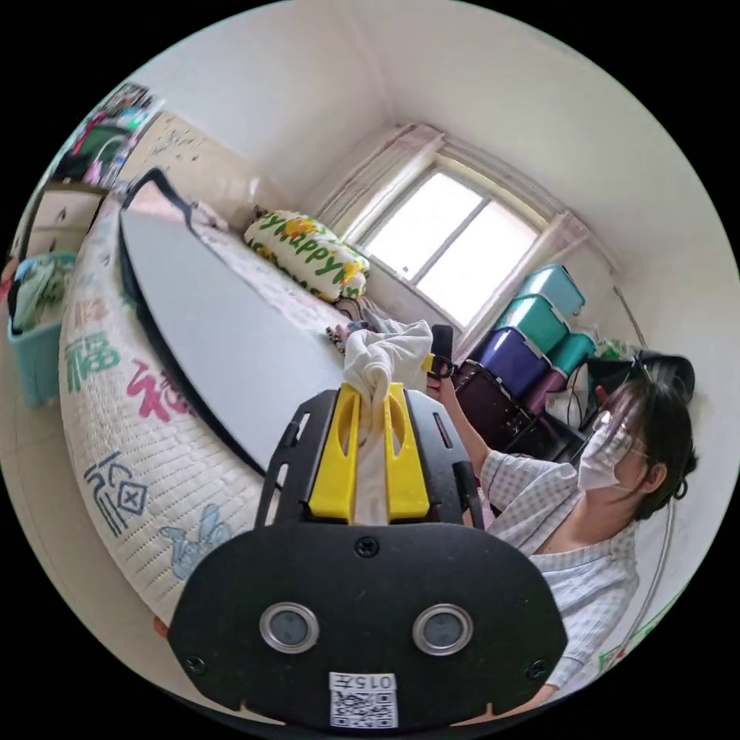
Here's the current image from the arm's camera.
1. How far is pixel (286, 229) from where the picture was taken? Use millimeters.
1432 mm
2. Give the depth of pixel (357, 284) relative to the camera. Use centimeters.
169.1 cm
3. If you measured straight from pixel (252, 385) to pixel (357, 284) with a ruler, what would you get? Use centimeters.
156.5 cm
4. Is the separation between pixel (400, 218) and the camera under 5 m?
Yes
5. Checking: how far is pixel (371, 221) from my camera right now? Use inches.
84.3 in
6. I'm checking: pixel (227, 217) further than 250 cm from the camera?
No
